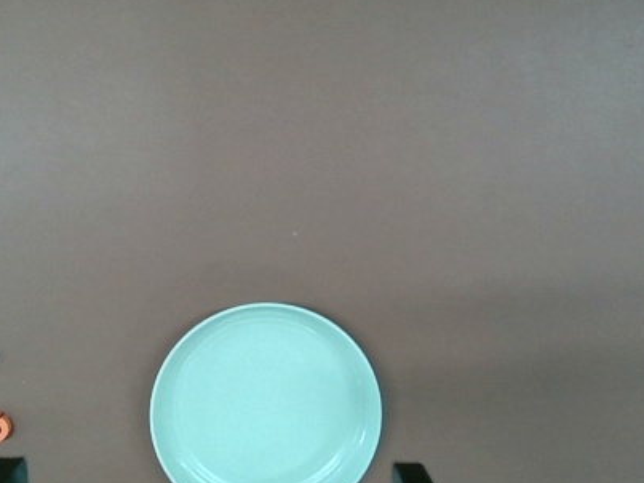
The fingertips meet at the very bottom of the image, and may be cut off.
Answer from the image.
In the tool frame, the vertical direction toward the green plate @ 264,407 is down.
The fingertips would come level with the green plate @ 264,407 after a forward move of 37 cm.
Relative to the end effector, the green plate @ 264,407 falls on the right.
